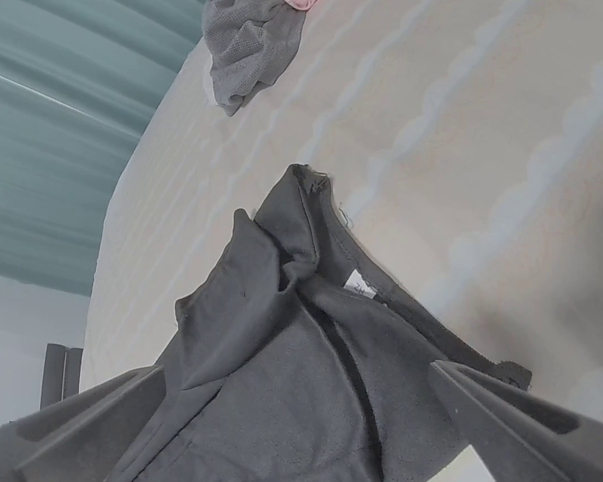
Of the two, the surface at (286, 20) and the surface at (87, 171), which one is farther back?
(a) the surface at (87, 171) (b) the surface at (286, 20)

a

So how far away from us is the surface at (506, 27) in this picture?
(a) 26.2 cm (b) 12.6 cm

b

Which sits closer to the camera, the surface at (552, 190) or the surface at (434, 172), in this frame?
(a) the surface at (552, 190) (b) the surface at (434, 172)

a

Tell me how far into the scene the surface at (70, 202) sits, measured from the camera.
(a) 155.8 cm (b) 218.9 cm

a

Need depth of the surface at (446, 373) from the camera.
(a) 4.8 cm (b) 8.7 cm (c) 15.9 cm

b

